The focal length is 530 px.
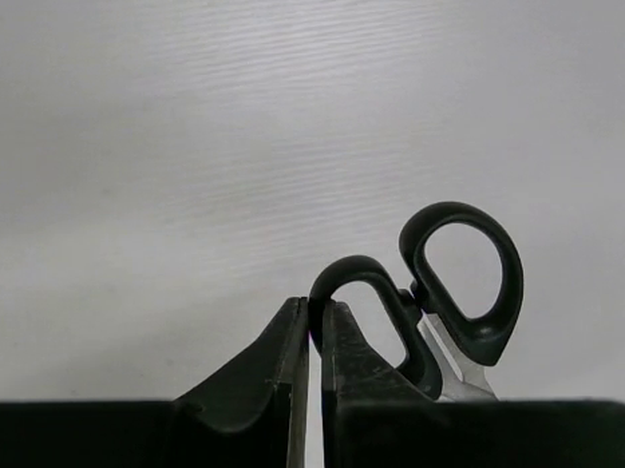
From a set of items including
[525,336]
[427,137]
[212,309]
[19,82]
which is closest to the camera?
[19,82]

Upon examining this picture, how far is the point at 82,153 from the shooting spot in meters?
0.24

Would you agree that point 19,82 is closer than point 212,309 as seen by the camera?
Yes

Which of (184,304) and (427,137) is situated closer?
(184,304)

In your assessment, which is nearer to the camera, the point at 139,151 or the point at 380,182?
the point at 139,151

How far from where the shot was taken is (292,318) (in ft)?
0.40

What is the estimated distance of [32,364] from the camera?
240 millimetres

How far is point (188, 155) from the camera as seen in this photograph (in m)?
0.25

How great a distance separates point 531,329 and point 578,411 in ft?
1.03

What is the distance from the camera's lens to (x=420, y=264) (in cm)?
14.3

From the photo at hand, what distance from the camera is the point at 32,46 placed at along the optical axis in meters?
0.23

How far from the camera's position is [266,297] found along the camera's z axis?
0.27 metres

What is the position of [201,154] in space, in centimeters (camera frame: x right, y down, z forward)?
(-5.2, -3.8, 25.3)

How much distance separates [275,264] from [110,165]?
0.09 meters

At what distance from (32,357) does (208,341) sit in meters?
0.08

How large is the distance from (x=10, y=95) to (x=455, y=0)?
22.3 centimetres

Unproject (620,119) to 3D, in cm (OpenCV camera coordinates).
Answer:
(19.6, -7.3, 32.3)

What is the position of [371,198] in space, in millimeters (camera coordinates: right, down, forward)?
(32, -19, 280)

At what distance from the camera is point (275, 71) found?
25.9 centimetres

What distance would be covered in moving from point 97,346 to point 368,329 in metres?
0.14

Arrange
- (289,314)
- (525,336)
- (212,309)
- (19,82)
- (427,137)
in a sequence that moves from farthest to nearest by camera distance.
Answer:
(525,336) → (427,137) → (212,309) → (19,82) → (289,314)

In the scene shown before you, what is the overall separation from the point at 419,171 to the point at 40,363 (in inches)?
8.25

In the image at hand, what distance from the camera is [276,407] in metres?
0.07
